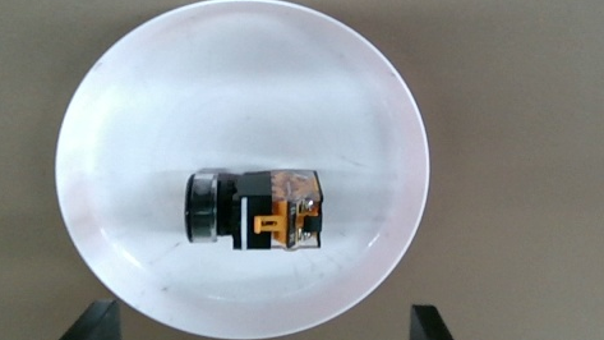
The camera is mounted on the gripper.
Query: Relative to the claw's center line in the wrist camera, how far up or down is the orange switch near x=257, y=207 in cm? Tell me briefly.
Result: A correction of 1.7 centimetres up.
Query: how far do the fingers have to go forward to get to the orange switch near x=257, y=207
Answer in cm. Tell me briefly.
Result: About 7.5 centimetres.
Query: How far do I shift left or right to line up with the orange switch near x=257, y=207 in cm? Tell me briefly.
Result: Close to 1.0 centimetres left.
